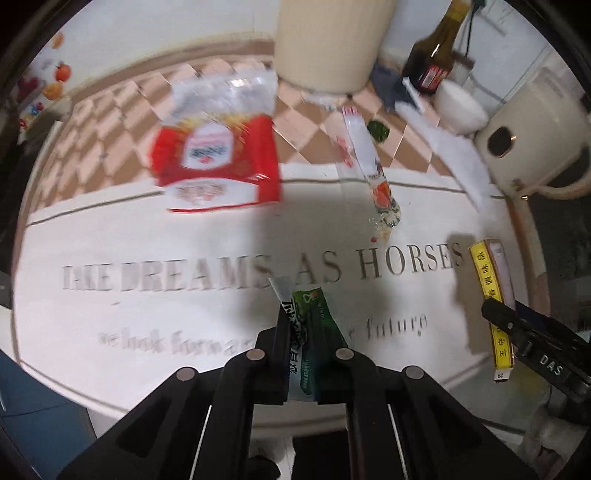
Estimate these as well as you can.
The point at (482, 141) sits 292 mm from the camera.
